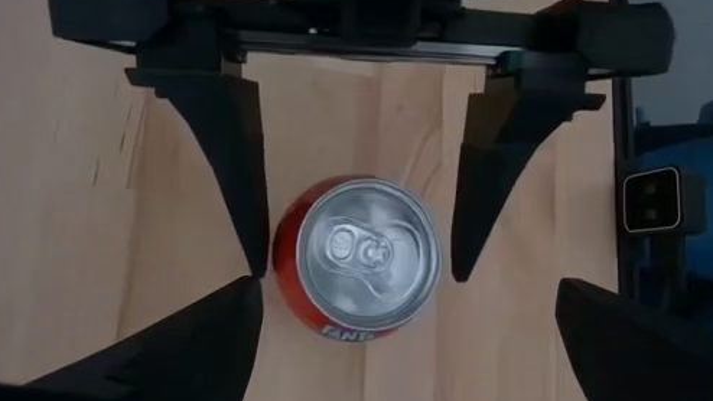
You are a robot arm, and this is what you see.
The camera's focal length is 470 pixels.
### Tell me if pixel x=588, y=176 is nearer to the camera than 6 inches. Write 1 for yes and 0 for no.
0

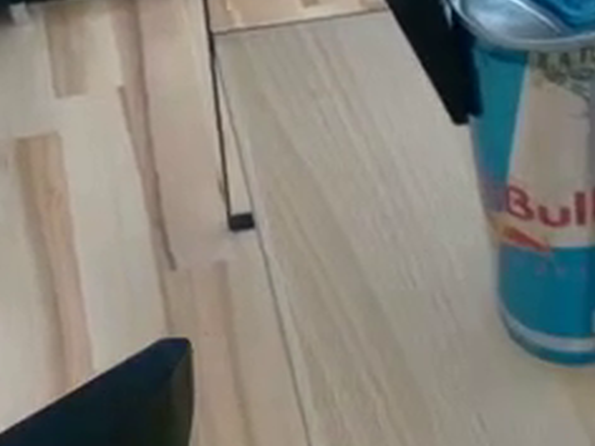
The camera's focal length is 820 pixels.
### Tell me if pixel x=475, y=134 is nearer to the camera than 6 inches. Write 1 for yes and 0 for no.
0

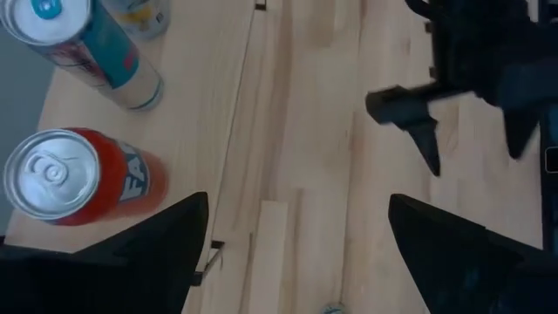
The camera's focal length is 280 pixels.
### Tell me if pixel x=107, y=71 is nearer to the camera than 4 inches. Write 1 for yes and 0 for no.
0

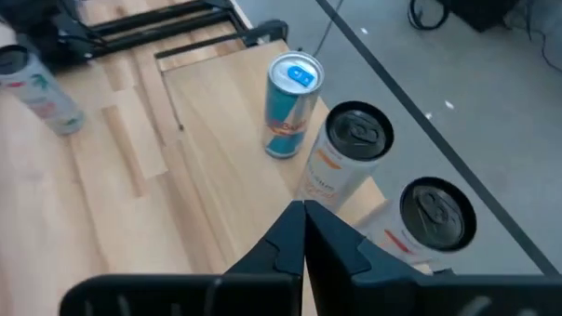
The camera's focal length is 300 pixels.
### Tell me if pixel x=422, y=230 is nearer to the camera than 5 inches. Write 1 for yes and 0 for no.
0

